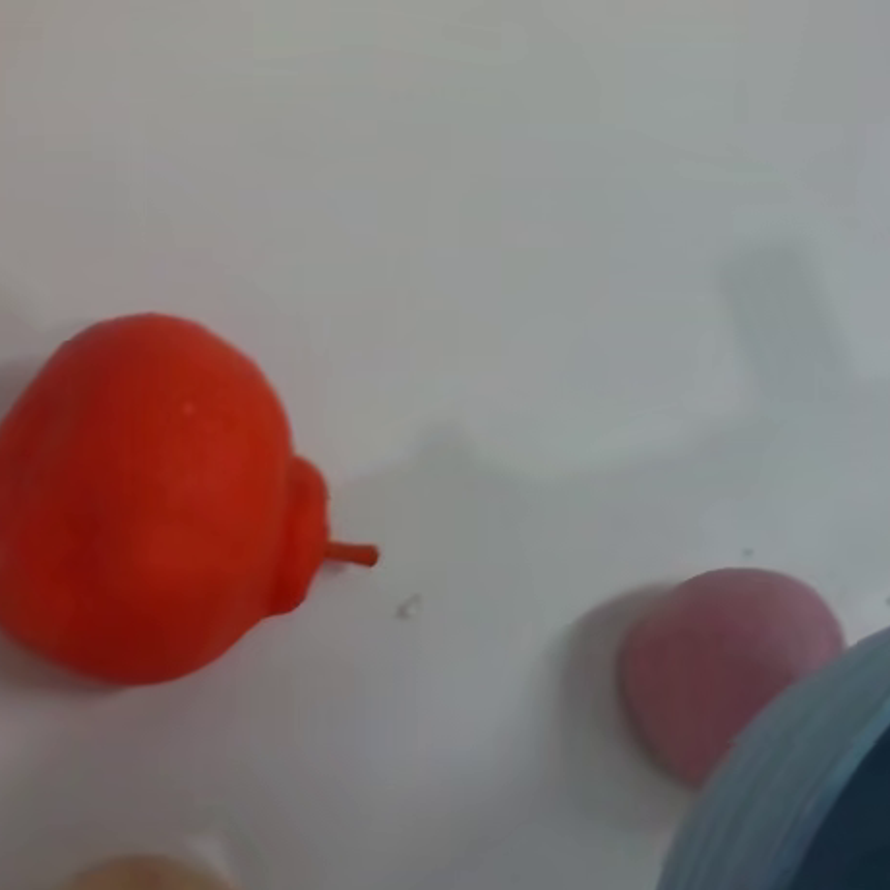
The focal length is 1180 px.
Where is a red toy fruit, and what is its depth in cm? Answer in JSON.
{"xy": [144, 513], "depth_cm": 24.1}
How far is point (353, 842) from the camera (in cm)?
29.5
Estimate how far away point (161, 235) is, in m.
0.328
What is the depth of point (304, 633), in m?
0.307
